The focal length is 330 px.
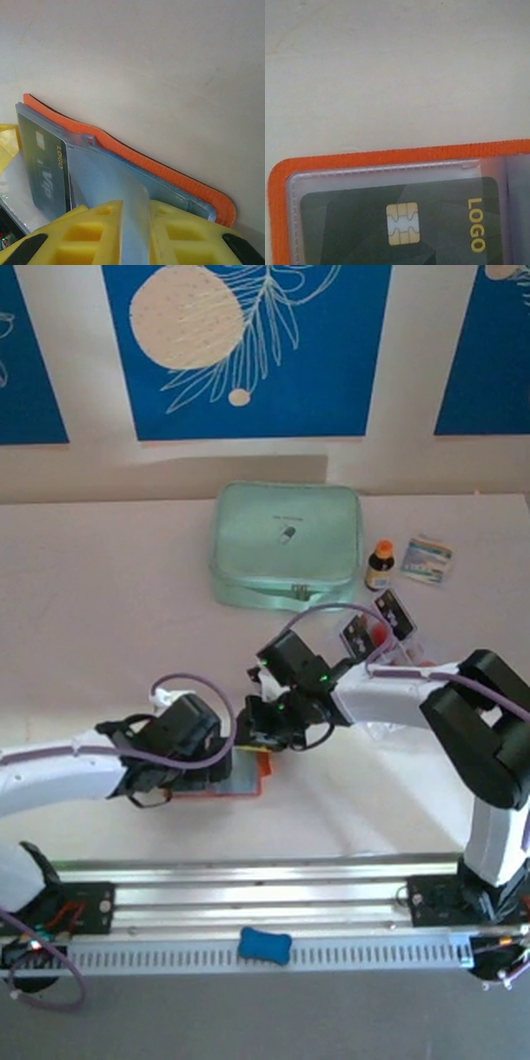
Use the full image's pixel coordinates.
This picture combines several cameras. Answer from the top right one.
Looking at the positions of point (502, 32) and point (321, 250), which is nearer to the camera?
point (321, 250)

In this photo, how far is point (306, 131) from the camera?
0.322ft

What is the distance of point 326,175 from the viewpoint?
0.09 m

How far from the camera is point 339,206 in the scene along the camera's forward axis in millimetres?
87

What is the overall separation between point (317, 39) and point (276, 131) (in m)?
0.03

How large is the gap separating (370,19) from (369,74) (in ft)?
0.06

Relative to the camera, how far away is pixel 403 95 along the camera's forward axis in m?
0.10

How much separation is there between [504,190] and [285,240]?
0.209ft

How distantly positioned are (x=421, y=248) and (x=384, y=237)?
1.1cm

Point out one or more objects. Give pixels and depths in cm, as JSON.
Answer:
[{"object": "gold chip", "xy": [403, 224], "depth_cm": 8.7}]

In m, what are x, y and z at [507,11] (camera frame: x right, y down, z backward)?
(0.036, -0.039, -0.107)

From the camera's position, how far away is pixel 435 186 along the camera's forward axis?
0.09 m

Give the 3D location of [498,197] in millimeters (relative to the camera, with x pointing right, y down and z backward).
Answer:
(29, 19, -91)

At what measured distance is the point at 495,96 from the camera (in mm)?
104

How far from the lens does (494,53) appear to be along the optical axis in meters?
0.10

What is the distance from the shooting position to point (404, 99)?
102 millimetres
